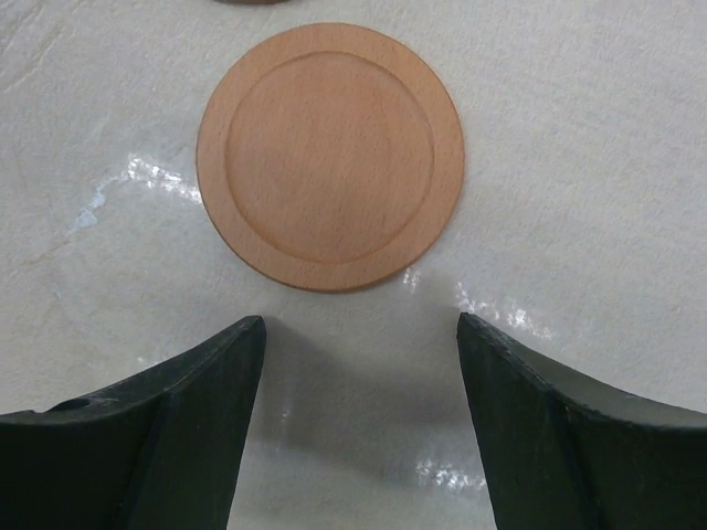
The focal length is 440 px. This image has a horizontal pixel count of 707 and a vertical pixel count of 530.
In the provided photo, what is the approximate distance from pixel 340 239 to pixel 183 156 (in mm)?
63

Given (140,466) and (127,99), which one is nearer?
(140,466)

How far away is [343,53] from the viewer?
0.482 feet

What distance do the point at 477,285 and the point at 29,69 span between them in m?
0.17

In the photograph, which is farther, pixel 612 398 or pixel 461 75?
pixel 461 75

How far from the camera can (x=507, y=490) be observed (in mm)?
97

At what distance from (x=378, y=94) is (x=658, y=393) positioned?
14.6cm

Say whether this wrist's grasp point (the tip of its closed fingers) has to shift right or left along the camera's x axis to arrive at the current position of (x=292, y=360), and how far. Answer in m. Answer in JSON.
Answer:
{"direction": "left", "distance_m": 0.023}

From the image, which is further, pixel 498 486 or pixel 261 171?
pixel 261 171

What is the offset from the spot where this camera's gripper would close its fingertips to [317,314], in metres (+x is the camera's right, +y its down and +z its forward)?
(-0.014, -0.003, 0.004)

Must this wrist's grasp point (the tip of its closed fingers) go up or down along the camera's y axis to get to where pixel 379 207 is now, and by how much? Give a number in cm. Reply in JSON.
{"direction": "up", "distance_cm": 4.0}

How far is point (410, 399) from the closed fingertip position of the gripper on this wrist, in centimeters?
3.3

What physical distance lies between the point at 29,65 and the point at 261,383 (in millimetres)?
137

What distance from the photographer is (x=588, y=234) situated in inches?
6.05

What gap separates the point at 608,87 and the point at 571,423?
0.443 ft

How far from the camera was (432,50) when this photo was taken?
0.15 m

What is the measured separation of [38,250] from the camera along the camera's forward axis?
0.15m

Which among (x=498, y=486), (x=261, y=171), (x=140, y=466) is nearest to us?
(x=140, y=466)

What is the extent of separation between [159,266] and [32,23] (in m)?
0.10

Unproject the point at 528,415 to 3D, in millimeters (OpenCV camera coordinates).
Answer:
(33, 28, 85)

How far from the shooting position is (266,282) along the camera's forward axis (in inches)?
6.01

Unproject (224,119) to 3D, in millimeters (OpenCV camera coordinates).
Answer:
(-47, -52, 147)

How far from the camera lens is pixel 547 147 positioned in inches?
6.01

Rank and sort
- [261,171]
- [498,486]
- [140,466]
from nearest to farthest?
[140,466], [498,486], [261,171]

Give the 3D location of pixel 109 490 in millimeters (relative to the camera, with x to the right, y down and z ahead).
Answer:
(-36, 32, 62)

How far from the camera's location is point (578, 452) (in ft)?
0.21

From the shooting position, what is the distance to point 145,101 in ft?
0.49
